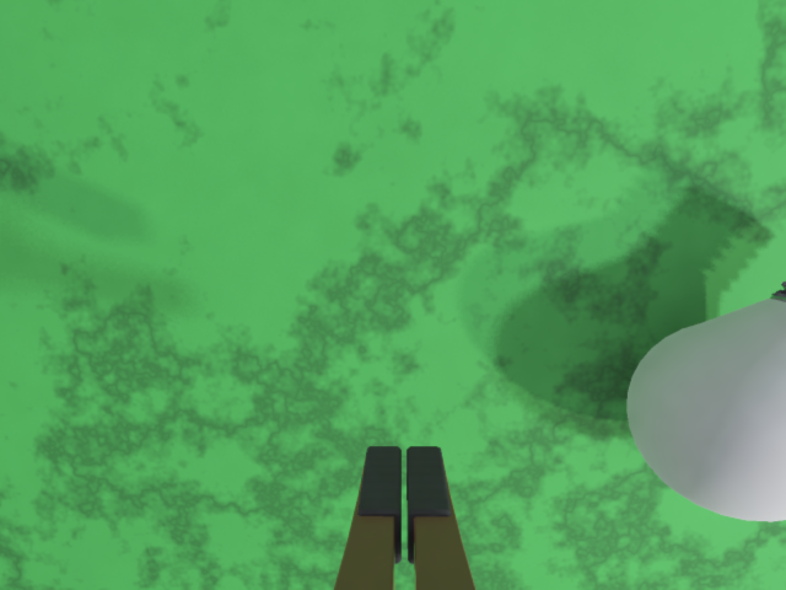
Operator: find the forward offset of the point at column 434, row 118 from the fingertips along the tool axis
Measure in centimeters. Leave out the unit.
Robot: 7.0
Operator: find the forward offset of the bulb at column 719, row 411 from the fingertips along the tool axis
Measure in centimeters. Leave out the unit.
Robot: 2.4
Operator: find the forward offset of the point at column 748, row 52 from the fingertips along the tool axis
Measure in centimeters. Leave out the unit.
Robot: 7.0
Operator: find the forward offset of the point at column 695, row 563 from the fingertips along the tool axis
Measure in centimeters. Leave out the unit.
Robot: 7.0
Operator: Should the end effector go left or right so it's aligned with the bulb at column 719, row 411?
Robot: right
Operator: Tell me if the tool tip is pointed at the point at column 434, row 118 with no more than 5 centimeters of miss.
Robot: No.
